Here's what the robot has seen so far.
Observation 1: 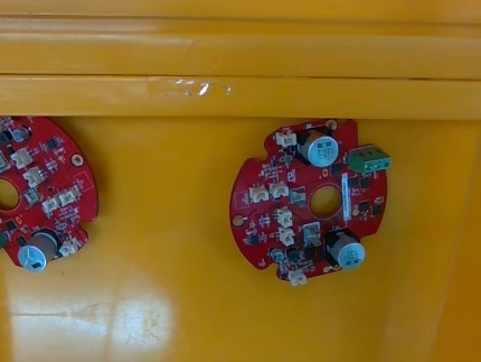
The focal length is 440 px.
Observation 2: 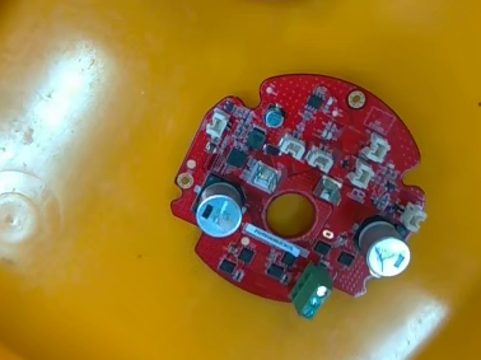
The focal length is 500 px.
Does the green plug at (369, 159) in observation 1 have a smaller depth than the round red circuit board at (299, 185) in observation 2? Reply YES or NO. NO.
